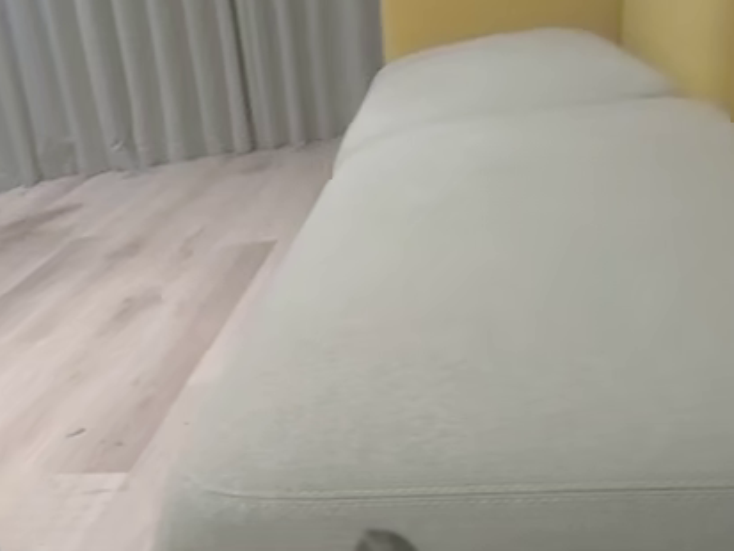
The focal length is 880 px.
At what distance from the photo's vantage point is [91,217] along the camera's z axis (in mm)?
3045

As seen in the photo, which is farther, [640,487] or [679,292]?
[679,292]

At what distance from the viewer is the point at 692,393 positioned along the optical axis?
1.840 feet

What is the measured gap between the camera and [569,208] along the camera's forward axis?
0.92 m

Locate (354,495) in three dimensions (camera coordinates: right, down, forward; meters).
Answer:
(-0.005, 0.130, 0.527)

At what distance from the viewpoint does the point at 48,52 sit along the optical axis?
3778 mm

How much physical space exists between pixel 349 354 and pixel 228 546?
0.593 ft

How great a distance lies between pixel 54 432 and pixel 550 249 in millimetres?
952

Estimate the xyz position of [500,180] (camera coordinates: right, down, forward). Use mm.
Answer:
(138, -97, 1062)

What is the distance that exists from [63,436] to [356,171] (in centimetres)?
63.1

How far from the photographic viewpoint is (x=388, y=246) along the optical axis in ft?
2.92

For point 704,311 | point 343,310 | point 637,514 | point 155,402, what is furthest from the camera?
point 155,402

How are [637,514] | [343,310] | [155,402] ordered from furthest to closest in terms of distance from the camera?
[155,402] → [343,310] → [637,514]

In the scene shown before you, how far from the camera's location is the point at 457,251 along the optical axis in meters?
0.83

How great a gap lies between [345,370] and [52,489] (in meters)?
0.79

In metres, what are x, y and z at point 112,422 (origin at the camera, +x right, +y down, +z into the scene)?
(-0.424, 0.237, 1.439)

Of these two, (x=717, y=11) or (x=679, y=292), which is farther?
(x=717, y=11)

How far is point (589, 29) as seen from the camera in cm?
266.3

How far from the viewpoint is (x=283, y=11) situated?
3.66 meters

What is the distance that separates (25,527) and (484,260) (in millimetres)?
744

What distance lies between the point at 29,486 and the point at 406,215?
71.0 centimetres

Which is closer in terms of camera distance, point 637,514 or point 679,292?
point 637,514

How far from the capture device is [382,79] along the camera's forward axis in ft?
7.74
